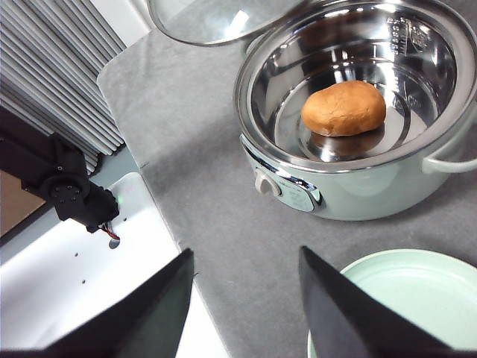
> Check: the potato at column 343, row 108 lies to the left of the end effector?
No
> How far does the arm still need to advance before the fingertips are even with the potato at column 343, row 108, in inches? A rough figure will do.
10 in
